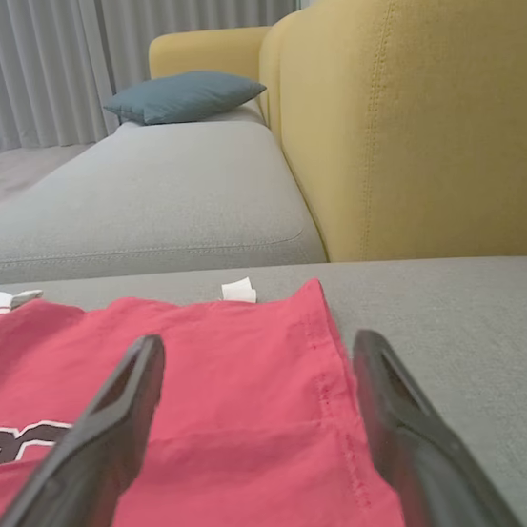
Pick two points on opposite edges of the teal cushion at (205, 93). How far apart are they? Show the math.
Physical span ≈ 54.0 cm
Opposite edges: (113, 113), (257, 82)
Span in pixels = √((257 − 113)² + (113 − 82)²) = 147 px
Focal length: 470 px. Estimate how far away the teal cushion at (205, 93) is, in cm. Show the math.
Distance from the camera = focal length × physical span / span in pixels = 470 × 54.0 / 147 = 172.7 cm
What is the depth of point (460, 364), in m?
0.292
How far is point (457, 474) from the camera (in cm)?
7.2
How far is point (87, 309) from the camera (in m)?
0.382
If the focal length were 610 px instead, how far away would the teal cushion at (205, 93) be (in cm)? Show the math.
Distance from the camera = focal length × physical span / span in pixels = 610 × 54.0 / 147 = 224.1 cm
